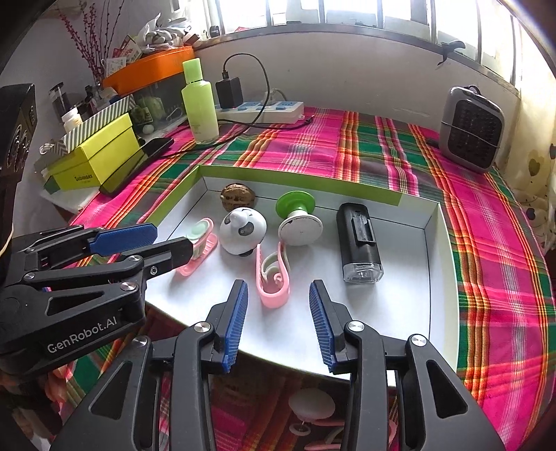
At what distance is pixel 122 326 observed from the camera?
0.060m

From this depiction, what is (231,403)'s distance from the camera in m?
0.089

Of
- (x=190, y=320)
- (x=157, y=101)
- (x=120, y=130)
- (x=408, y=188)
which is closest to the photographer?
(x=190, y=320)

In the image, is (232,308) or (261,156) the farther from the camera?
(261,156)

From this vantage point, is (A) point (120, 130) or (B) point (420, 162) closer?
(B) point (420, 162)

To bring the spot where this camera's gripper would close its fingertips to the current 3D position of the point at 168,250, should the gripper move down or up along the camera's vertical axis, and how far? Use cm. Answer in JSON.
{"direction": "up", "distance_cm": 2.6}

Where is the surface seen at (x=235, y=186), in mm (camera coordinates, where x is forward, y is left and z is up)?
(186, 37, 42)

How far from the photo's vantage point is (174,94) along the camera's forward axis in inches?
17.60

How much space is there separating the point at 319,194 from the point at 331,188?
0.012 m

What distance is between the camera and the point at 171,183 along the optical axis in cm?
26.1

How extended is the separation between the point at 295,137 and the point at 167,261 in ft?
0.891

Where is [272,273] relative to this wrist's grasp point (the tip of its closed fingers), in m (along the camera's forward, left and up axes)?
(0.016, 0.004, 0.009)

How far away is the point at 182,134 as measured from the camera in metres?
0.395

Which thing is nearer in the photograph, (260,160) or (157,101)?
(260,160)

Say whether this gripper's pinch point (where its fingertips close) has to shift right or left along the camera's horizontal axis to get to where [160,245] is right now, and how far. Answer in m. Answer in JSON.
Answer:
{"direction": "left", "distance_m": 0.069}

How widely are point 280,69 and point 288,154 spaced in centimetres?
35.6

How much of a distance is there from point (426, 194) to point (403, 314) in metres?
0.155

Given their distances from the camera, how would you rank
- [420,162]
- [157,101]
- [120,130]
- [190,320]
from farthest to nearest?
1. [157,101]
2. [120,130]
3. [420,162]
4. [190,320]

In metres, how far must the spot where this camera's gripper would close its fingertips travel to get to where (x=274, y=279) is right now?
0.013

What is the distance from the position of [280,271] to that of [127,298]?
9.6 cm

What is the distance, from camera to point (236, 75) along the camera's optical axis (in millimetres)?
471

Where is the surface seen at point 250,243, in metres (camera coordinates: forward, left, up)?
(0.161, 0.020, -0.008)

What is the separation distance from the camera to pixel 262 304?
5.60 inches

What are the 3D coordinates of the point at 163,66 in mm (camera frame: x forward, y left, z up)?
(341, 271, 401)

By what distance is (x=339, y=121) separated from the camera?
35.3 cm

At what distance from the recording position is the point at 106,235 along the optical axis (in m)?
0.115

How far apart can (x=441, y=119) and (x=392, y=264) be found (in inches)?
19.72
